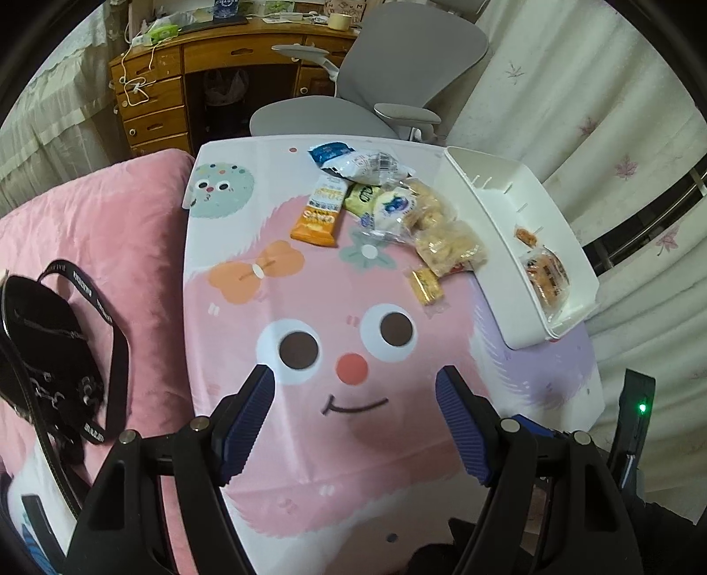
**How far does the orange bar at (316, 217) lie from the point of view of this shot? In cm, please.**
31.8 centimeters

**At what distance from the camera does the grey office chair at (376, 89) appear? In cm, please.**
71.0 centimeters

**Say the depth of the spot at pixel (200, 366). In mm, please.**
237 millimeters

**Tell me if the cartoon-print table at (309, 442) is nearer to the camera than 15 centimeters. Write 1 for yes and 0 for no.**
0

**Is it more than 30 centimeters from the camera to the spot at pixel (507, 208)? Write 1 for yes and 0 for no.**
1

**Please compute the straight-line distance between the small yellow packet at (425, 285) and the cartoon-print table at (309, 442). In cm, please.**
21.7 centimeters

